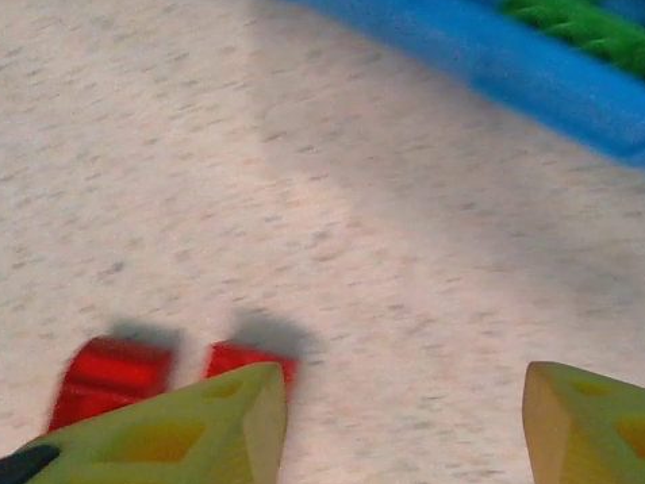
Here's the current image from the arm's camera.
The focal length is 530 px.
Panning which way, right or left, would be a mistake if you want the red lego at pixel column 114, row 373 centred in the shot? Return JSON.
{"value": "right"}
If the right side of the image is trimmed away right up to the gripper, is the red lego at pixel column 114, row 373 removed? Return JSON.
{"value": "no"}
